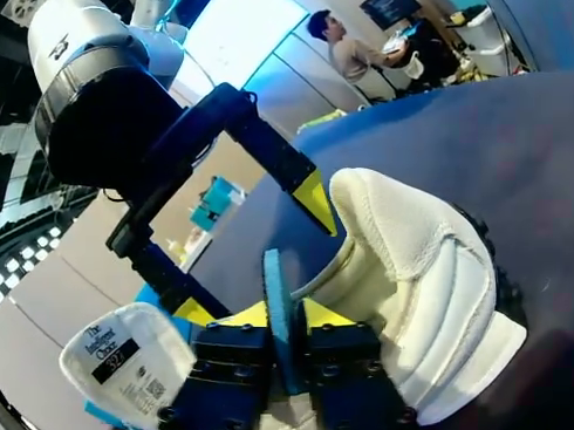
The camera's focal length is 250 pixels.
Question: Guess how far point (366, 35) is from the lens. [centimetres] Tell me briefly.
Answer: The camera sees point (366, 35) at a depth of 188 cm.

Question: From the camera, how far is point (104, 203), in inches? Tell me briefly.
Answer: The distance from the camera to point (104, 203) is 86 in.

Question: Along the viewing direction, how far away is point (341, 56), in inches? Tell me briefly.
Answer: Point (341, 56) is at a depth of 57 in.

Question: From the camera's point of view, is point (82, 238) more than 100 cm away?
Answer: yes

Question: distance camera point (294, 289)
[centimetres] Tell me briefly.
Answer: Measured from the camera, point (294, 289) is 29 cm away.

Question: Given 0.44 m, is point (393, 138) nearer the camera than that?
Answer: yes

